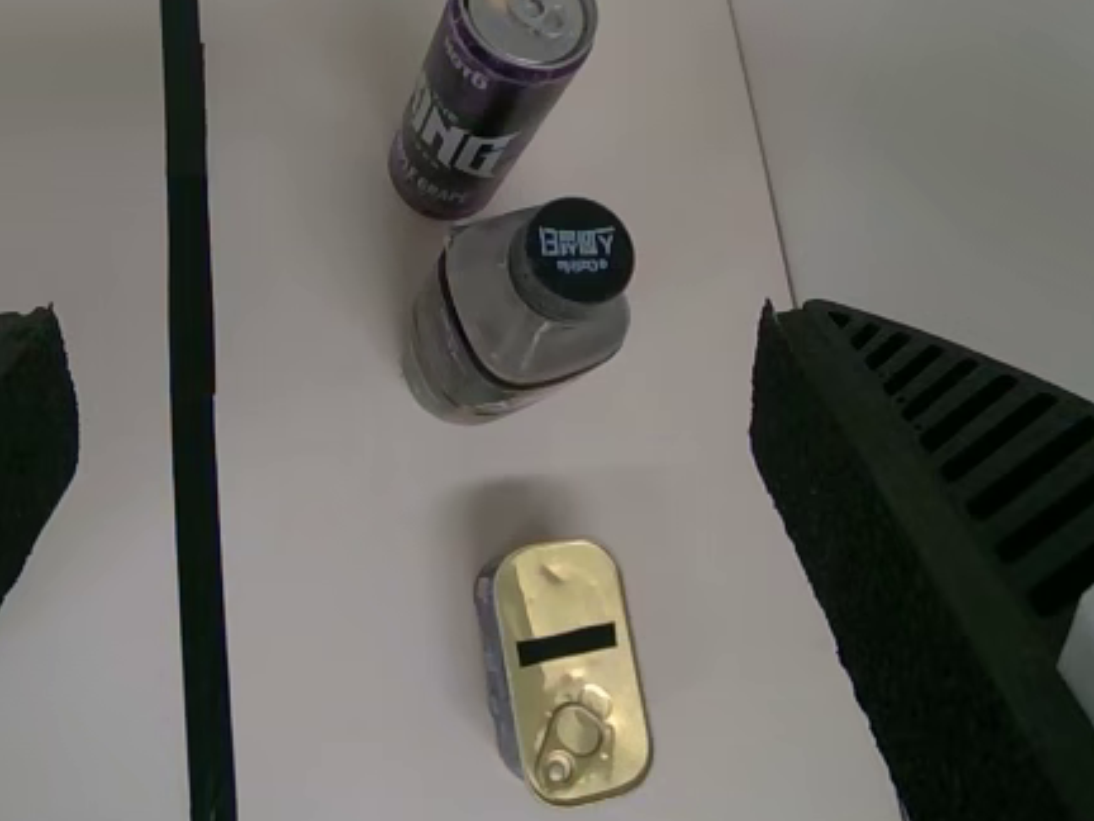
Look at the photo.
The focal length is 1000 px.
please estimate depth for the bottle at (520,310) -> It's 13.5 inches away.
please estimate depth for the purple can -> It's 14.5 inches away.
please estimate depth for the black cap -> It's 13.0 inches away.
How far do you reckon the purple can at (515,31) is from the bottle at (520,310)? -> Straight line: 4.1 inches.
